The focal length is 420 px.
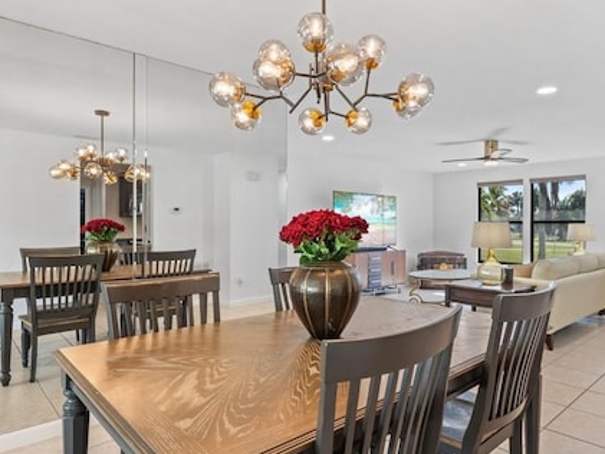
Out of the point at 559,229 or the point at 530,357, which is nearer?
the point at 530,357

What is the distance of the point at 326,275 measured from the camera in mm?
1493

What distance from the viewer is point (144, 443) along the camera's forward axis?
2.99ft

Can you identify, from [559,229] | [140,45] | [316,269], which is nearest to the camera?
[316,269]

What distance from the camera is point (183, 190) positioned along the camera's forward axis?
3298 mm

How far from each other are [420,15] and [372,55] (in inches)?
26.0

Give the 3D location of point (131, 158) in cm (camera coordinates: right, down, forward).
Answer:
(-119, -48, 313)

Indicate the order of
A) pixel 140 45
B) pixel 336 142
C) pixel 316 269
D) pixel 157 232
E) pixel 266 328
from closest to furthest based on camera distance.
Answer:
pixel 316 269 → pixel 266 328 → pixel 140 45 → pixel 157 232 → pixel 336 142

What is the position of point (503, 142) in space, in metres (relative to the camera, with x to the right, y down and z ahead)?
(2.66, -1.11, 5.34)

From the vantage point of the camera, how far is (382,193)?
25.8 feet

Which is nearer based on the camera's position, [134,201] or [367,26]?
[367,26]

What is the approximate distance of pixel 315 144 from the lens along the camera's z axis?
19.5 feet

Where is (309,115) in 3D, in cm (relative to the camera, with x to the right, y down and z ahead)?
(5, -58, 219)

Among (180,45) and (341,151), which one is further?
(341,151)

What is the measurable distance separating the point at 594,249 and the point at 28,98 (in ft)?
24.2

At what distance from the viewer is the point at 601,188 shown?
20.5 ft

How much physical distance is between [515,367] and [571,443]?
1200mm

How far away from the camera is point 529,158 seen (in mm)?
6393

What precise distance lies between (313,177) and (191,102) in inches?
151

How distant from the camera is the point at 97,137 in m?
2.98

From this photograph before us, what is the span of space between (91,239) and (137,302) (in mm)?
1251

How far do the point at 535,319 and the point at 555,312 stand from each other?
279 cm

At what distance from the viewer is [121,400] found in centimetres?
112
